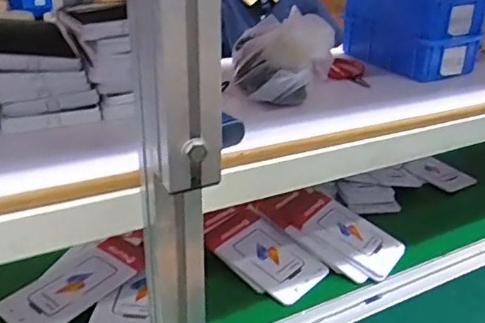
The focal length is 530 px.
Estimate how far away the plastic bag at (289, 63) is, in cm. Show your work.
Edge pixels: (231, 56), (332, 55)
Real size ≈ 12.1 cm
Size in the image = √((332 - 231)² + (56 - 55)²) = 101 px
Distance = focal length · real size / size in the image = 530 · 12.1 / 101 = 63.5 cm
